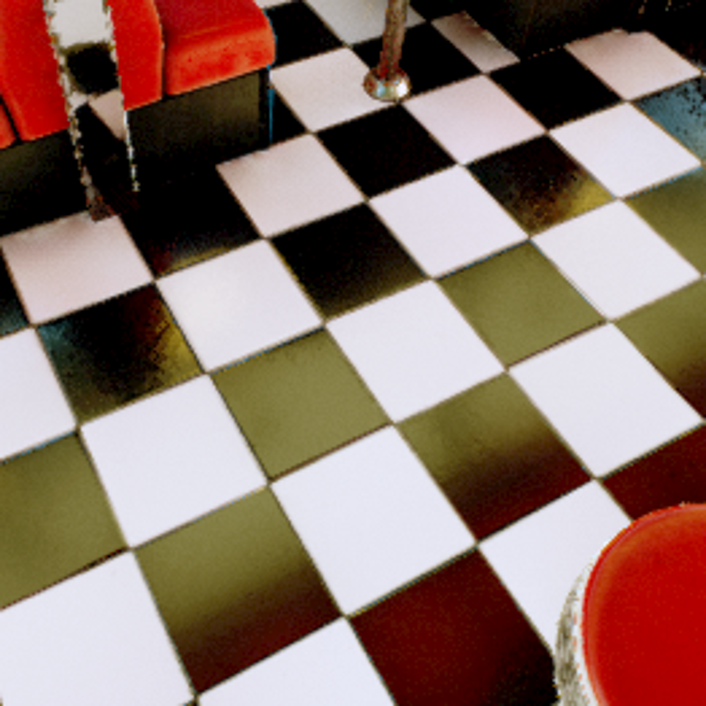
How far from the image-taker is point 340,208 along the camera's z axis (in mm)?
2474

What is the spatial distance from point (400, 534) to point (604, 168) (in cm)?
138

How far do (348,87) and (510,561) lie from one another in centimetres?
162

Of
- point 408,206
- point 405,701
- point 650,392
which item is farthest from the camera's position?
point 408,206

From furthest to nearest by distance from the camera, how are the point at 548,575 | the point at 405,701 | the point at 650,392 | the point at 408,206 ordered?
the point at 408,206 → the point at 650,392 → the point at 548,575 → the point at 405,701

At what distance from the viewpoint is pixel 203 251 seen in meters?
2.34

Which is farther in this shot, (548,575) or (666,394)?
(666,394)

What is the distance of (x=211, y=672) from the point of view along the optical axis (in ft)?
5.66

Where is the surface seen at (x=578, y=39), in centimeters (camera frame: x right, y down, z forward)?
(78, -111, 303)

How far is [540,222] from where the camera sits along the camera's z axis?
251 cm

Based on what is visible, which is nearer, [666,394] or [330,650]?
[330,650]

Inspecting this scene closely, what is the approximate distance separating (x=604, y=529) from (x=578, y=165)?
3.87 ft

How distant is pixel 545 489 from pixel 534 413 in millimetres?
196

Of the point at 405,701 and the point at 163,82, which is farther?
the point at 163,82

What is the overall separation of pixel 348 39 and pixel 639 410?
5.31 feet

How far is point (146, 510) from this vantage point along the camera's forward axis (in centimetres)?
190

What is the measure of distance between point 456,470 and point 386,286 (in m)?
0.55

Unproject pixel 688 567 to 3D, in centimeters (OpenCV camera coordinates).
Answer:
(38, 24, 104)

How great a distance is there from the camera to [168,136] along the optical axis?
2345 mm

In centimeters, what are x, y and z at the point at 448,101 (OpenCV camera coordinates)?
(30, -83, 279)

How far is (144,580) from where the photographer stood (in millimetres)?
1811

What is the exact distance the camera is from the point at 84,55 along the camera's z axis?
76.2 inches

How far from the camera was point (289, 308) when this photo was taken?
2250mm
